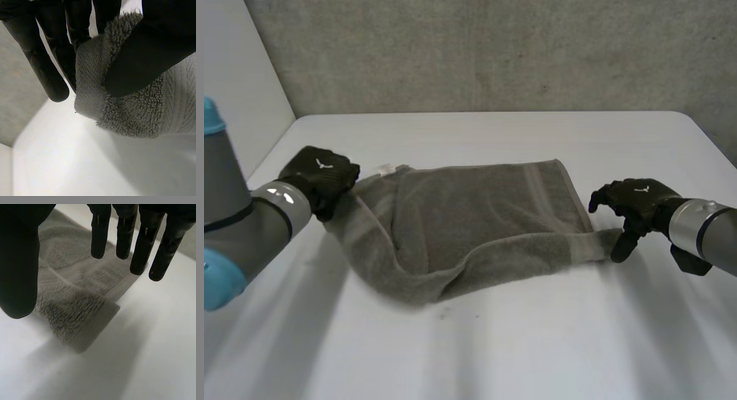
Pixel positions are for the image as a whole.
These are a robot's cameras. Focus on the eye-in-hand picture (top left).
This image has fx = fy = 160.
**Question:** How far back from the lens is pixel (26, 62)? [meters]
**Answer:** Approximately 0.596 meters.

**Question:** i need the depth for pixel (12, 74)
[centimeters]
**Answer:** Approximately 58.8 centimeters.

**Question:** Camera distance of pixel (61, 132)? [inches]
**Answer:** Approximately 18.0 inches.

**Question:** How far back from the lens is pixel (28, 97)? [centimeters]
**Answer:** Approximately 63.5 centimeters.

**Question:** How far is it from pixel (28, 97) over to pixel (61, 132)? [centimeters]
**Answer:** Approximately 26.5 centimeters.

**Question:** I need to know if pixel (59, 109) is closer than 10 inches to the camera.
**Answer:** No.

